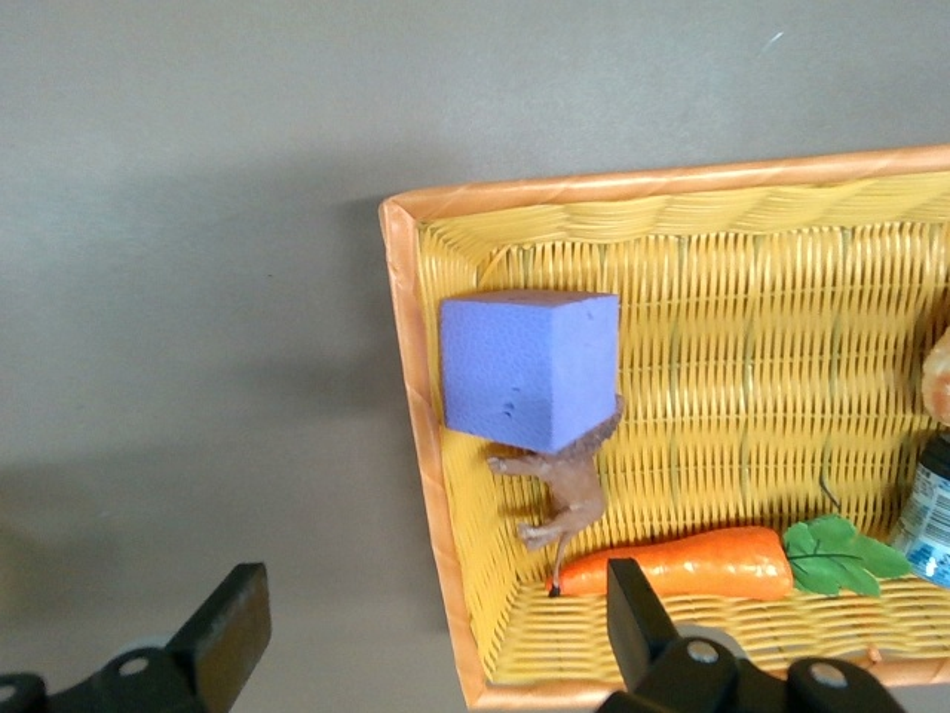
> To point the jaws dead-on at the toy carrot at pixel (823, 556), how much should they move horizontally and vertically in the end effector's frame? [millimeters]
Right 211 millimeters; down 73 millimeters
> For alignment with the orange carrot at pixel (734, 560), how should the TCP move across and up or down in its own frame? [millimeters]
Right 162 millimeters; down 78 millimeters
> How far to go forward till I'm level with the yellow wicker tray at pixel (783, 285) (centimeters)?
15.7 centimeters
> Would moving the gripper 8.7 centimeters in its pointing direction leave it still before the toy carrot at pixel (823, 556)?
Yes
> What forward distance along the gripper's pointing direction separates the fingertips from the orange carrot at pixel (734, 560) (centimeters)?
16.1 centimeters
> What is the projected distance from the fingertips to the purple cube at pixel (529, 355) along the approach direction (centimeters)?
8.1 centimeters
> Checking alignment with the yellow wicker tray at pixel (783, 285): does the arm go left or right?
Right
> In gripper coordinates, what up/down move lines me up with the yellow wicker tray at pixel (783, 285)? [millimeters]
Up 82 millimeters
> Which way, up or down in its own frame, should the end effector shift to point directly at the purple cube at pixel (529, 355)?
Up
